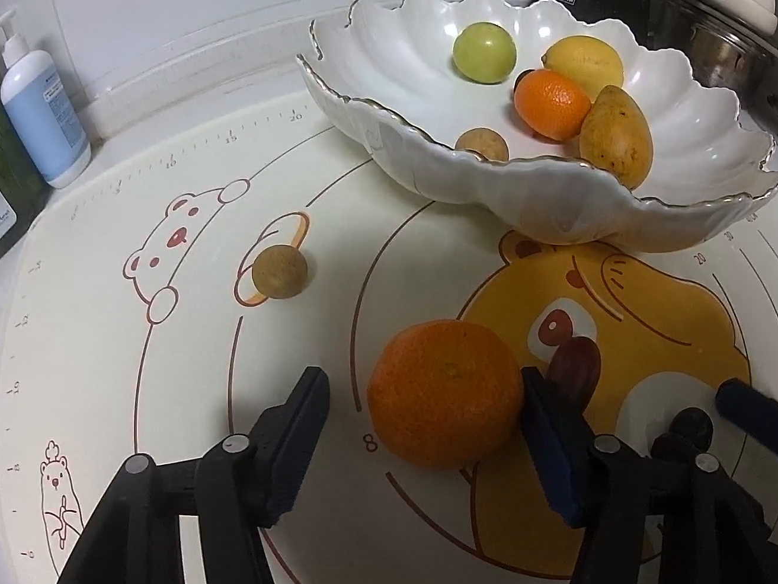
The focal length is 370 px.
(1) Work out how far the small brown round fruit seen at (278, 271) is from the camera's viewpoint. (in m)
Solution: approximately 0.134 meters
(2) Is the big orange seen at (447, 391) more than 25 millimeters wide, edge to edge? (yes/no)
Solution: yes
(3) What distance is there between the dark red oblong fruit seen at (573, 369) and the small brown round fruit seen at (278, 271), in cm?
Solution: approximately 11.4 centimeters
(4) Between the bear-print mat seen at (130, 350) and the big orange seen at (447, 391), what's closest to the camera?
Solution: the big orange
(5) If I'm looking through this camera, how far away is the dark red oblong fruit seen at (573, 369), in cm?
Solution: approximately 11.4 centimeters
